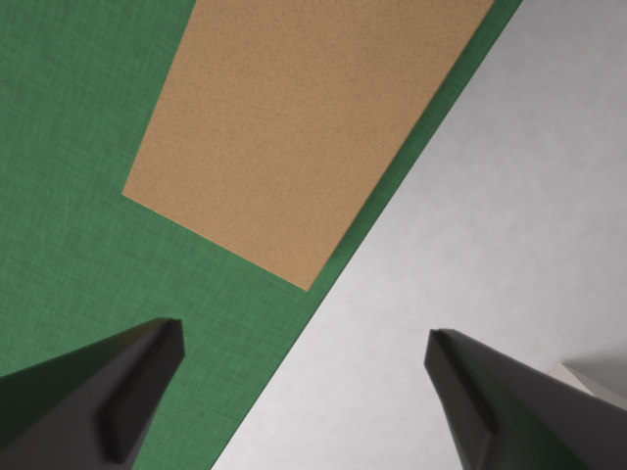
Question: Any idea how far the surface at column 50, row 320 is from the box at column 291, row 118?
Answer: Measured point to point, the surface at column 50, row 320 and the box at column 291, row 118 are 0.213 metres apart.

Question: the depth at the surface at column 478, row 245?
Answer: The range from the camera to the surface at column 478, row 245 is 1.004 metres.

Question: Work out how far the surface at column 500, row 73 is from the camera's viewpoint.
Answer: The surface at column 500, row 73 sits 0.851 metres from the camera.

Question: What's the extra depth of the surface at column 319, row 440 beyond the surface at column 50, row 320?
Answer: Behind the surface at column 50, row 320, at a greater camera distance, sits the surface at column 319, row 440, by 1.057 metres.

